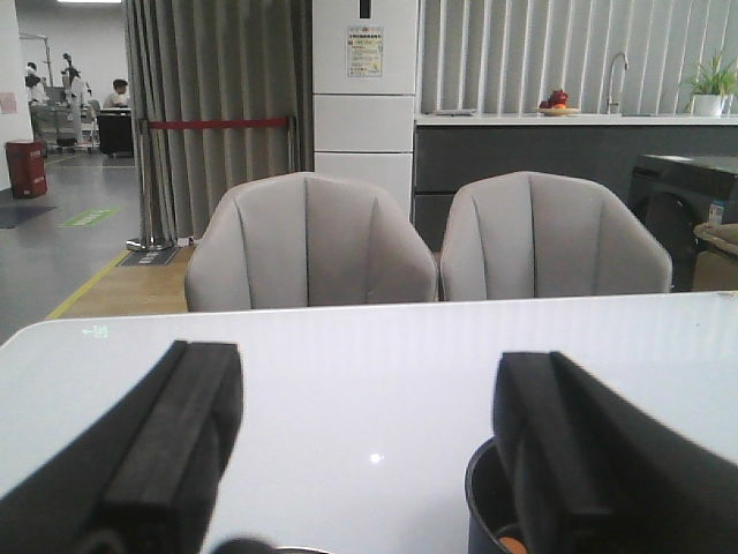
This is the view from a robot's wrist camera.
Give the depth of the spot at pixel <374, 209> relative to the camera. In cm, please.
116.7 cm

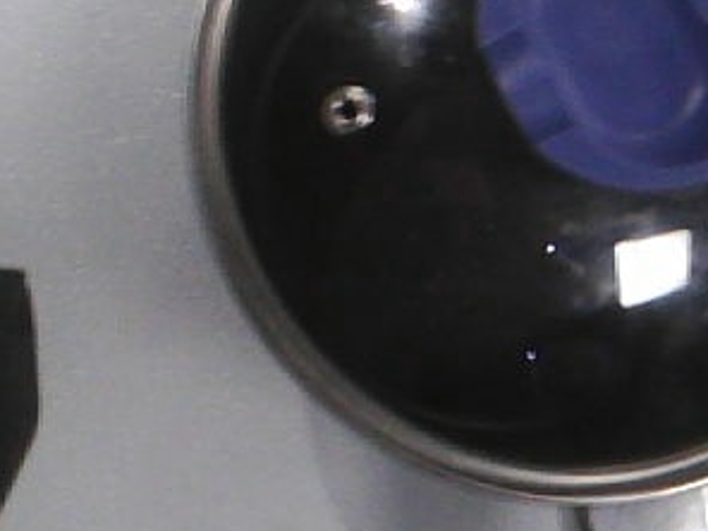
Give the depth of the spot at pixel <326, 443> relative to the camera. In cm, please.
33.4 cm

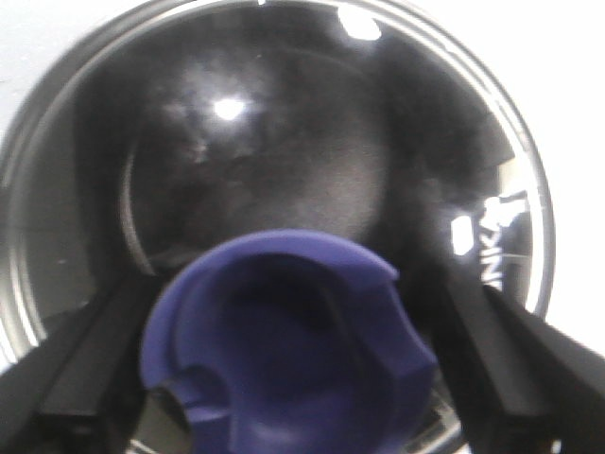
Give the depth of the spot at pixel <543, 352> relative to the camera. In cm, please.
8.4 cm

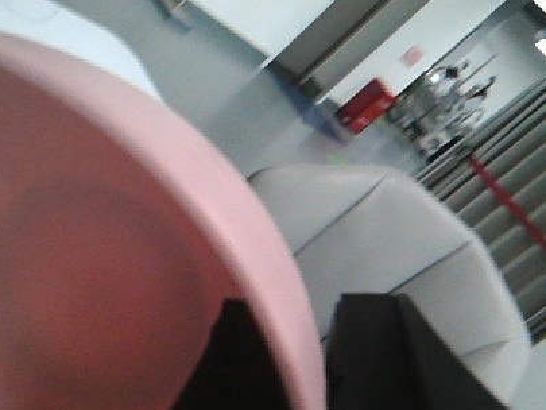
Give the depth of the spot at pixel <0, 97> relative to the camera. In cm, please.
11.8 cm

